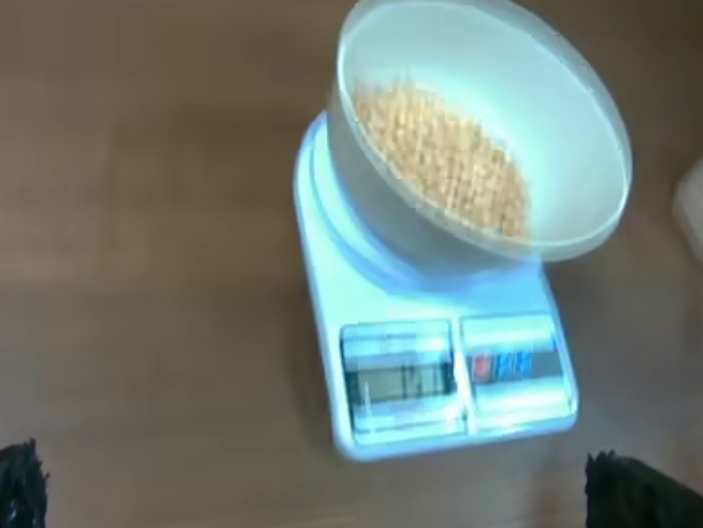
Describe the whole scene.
A white digital scale sits on a brown, wood-like surface with a white bowl of small tan pieces on top of it. Two dark gripper tips show at the bottom corners, and part of a pale object is visible at the right edge.
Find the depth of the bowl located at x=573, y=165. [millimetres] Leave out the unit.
347
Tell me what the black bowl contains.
The bowl is white rather than black, and it contains a pile of small, tan, grain-like pieces.
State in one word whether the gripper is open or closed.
Open
